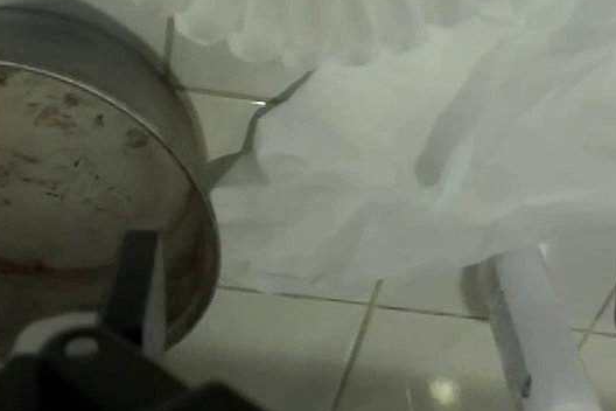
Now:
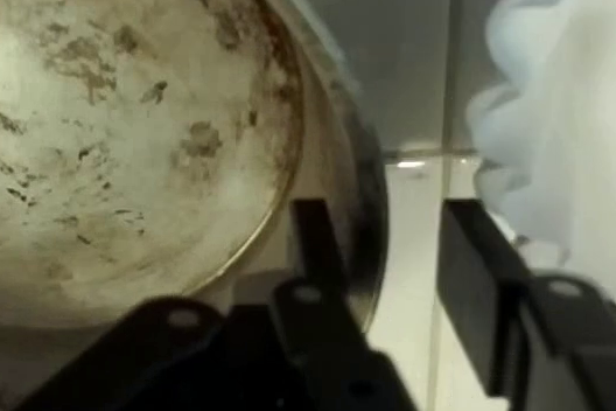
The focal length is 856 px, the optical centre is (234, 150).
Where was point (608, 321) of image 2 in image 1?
on the gripper
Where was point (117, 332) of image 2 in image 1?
on the gripper
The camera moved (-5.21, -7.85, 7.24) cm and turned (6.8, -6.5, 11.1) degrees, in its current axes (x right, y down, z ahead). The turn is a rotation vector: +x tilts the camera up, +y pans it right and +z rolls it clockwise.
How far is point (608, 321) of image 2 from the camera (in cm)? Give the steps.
Same point in image 1: it moves with the camera, so can't triangulate
Depth by eye ≈ 12.0 cm
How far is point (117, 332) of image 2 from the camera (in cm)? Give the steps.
Same point in image 1: it moves with the camera, so can't triangulate
Depth by eye ≈ 11.8 cm
